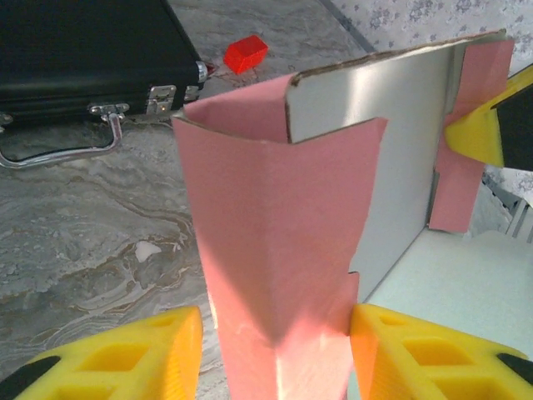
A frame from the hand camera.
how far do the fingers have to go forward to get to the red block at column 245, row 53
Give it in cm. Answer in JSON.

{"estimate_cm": 41.7}

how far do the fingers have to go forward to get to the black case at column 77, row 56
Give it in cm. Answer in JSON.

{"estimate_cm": 23.6}

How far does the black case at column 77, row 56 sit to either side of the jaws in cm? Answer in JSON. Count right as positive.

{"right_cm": -17.2}

